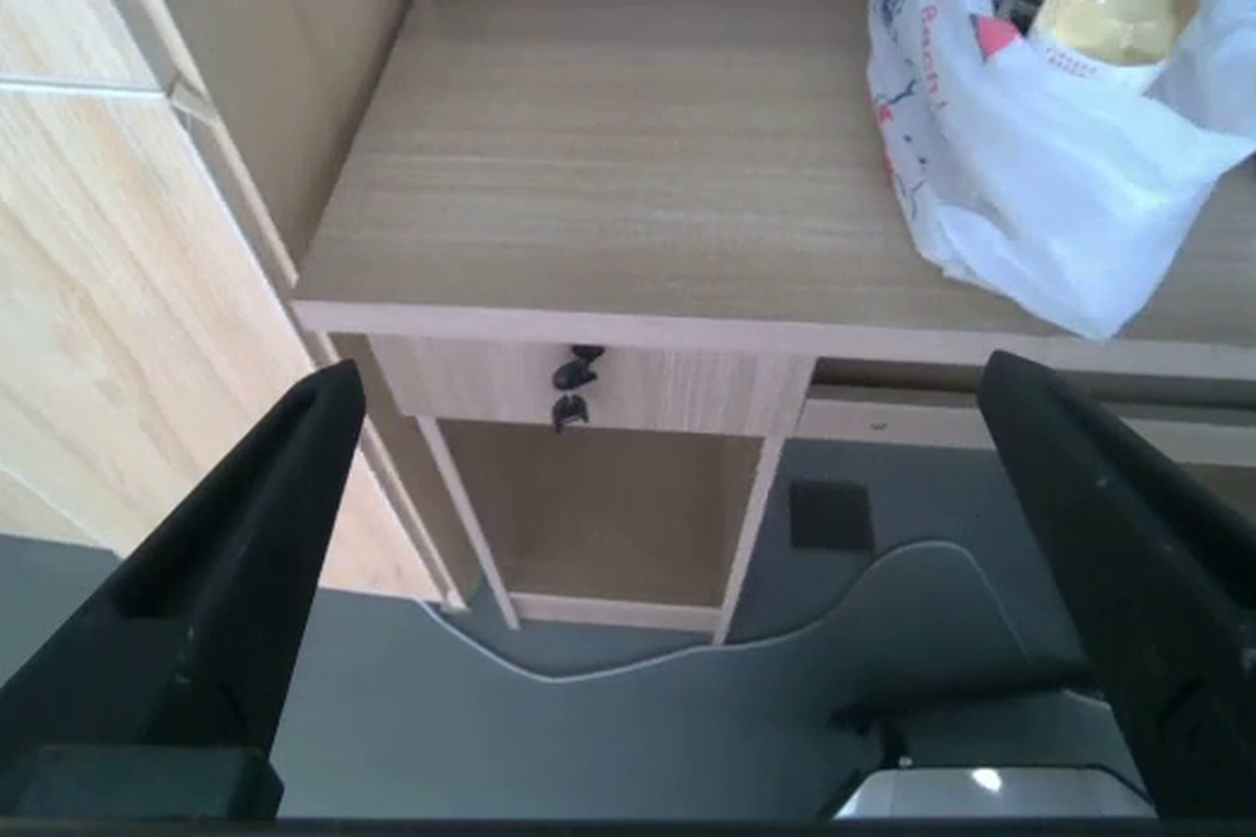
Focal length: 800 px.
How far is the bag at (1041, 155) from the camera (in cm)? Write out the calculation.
Actual span ≈ 18.0 cm
Edge pixels: (889, 155), (1249, 155)
Span in pixels = 1249 − 889 = 360 px
Depth = focal length × actual span ÷ span in pixels = 800 × 18.0 ÷ 360 = 40.0 cm
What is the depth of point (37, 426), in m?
0.75
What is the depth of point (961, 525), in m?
1.12
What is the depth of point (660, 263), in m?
0.47
